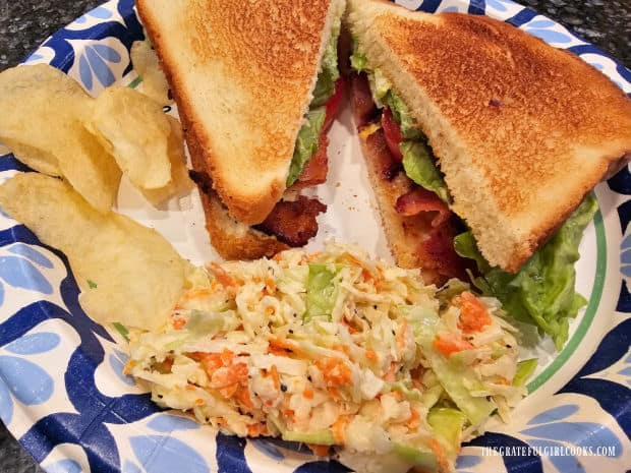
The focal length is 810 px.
How far back from the lens is the potato chip at (133,135)? Reply in plain English. Answer: About 13.2 inches from the camera.
